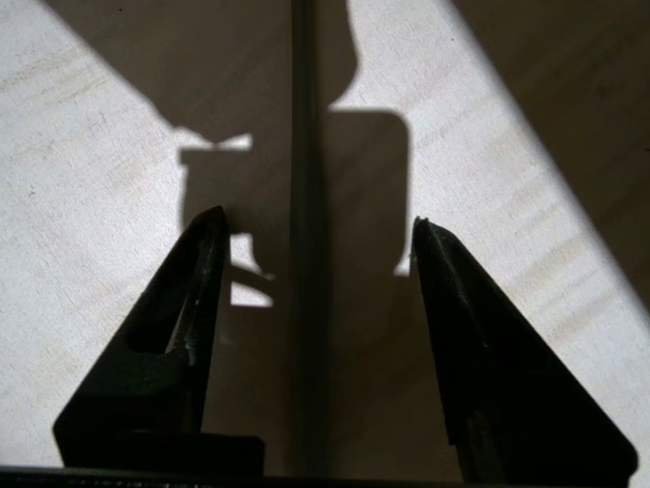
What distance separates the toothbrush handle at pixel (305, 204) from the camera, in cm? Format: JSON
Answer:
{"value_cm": 11.7}
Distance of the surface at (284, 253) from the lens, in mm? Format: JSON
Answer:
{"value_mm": 118}
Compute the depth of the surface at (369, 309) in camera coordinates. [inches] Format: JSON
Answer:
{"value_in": 4.8}
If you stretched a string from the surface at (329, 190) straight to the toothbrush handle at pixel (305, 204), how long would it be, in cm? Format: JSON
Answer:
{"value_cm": 0.7}
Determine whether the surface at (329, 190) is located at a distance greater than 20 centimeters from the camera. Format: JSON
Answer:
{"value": false}
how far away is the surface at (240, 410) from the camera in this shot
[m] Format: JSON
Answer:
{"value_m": 0.124}
